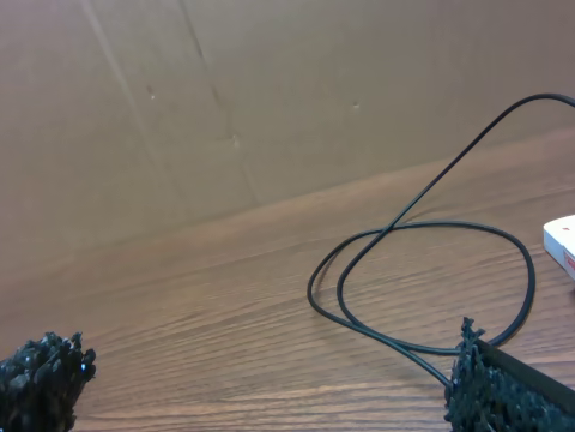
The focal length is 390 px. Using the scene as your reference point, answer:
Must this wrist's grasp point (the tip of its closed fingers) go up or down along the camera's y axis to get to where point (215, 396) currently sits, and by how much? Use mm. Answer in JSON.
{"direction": "down", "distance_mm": 120}

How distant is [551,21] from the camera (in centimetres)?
50.8

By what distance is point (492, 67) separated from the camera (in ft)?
1.766

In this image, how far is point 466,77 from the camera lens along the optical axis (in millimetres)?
547

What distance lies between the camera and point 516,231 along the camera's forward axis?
39.6cm

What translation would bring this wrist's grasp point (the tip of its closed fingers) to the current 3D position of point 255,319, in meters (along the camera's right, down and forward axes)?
(-0.029, 0.073, 0.308)

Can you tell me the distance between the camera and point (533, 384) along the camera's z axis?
2.81 inches

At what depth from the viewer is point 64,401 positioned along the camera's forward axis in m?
0.085

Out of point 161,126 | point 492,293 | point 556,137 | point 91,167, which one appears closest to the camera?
point 492,293

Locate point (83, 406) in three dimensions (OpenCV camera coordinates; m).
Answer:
(-0.200, 0.186, 0.369)

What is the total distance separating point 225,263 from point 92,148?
1.084 ft

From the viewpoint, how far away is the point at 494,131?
57.5 centimetres

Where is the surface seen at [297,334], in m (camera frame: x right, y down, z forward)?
(0.009, 0.110, 0.365)

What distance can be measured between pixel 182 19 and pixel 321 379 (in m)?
0.506

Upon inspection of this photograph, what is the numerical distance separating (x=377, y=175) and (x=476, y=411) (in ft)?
1.793

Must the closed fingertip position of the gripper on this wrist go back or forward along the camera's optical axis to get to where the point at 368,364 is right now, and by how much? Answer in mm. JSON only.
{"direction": "forward", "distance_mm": 218}

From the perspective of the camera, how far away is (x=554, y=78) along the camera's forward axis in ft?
1.766

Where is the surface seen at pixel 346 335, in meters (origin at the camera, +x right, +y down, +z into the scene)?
(0.052, 0.105, 0.345)

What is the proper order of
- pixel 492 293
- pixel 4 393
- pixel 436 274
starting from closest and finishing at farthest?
pixel 4 393, pixel 492 293, pixel 436 274

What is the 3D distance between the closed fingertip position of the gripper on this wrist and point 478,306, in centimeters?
28.8

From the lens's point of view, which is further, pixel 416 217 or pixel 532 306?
pixel 416 217

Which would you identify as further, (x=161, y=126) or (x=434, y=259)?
(x=161, y=126)

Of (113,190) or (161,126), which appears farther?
(113,190)

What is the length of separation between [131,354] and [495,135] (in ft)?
1.860

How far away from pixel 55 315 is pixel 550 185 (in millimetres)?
667

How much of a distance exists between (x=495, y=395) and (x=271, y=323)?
32.2 centimetres

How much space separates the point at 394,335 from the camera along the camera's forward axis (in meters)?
0.329
